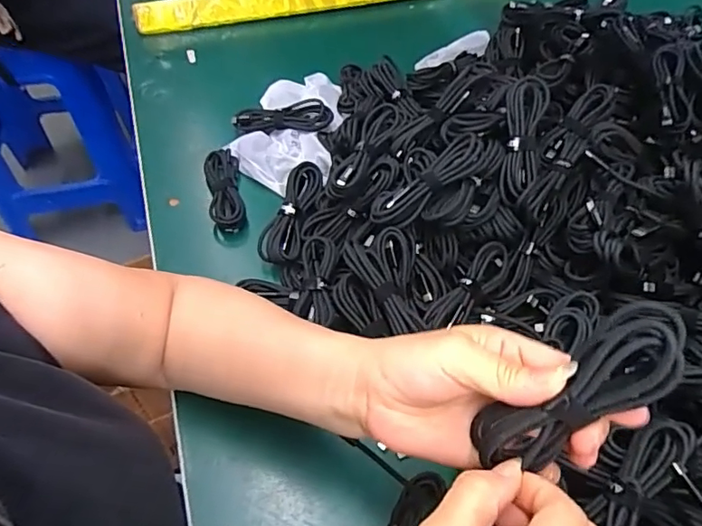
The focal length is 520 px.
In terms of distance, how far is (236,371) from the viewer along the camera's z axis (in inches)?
13.75

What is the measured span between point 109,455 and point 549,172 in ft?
1.350

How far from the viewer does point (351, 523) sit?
395 mm

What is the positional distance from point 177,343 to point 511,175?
0.313 metres

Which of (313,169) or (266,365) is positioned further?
(313,169)

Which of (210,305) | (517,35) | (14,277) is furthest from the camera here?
(517,35)

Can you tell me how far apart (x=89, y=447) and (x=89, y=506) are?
29 mm

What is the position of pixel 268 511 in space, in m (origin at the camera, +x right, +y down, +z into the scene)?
(-0.062, 0.187, 0.387)

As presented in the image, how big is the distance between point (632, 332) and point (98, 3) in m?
1.160

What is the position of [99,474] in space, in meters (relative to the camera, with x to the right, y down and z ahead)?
(-0.136, 0.115, 0.280)

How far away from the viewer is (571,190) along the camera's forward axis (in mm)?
501

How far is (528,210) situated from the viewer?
453mm

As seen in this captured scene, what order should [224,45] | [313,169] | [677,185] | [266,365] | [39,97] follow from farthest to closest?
1. [39,97]
2. [224,45]
3. [313,169]
4. [677,185]
5. [266,365]

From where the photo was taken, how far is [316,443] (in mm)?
433

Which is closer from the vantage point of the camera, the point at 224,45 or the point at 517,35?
the point at 517,35

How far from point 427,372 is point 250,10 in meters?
0.680

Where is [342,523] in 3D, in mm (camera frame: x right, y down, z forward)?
(-7, 198, 393)

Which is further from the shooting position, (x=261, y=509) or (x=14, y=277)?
(x=261, y=509)

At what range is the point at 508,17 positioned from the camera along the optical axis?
690mm

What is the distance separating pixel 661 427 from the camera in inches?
12.80

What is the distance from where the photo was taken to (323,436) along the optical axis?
43.7cm

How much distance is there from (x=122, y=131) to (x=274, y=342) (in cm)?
114.0

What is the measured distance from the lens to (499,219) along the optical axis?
46.6 cm
